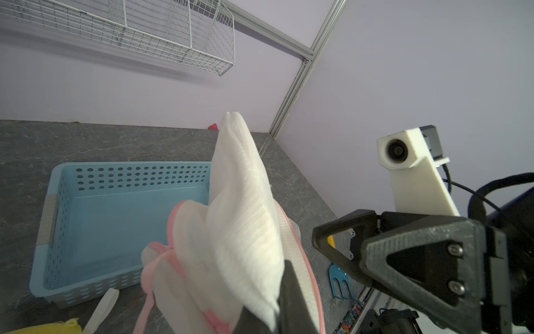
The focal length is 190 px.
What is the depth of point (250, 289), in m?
0.063
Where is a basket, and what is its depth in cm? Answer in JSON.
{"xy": [110, 203], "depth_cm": 39.1}
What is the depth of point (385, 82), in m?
0.623
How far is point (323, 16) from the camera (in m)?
0.709
